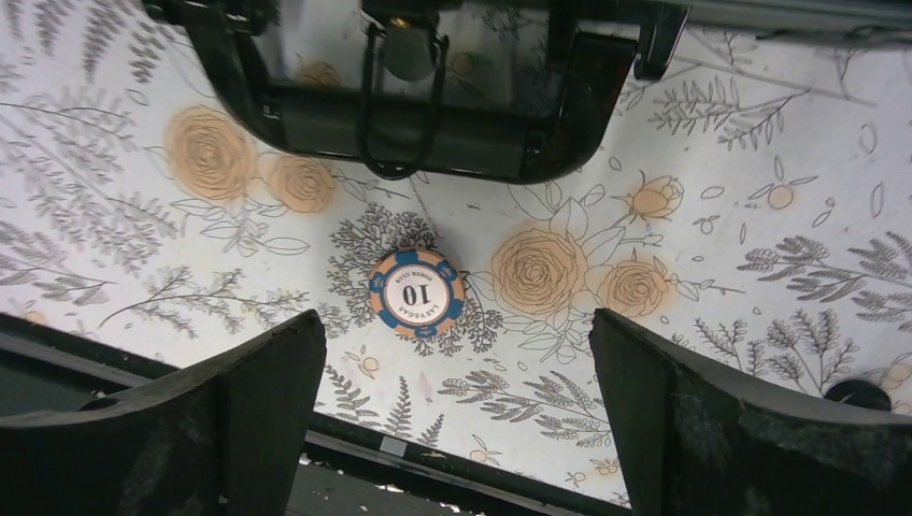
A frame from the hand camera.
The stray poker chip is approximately 1.6 inches in width.
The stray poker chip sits 7.7 inches from the camera.
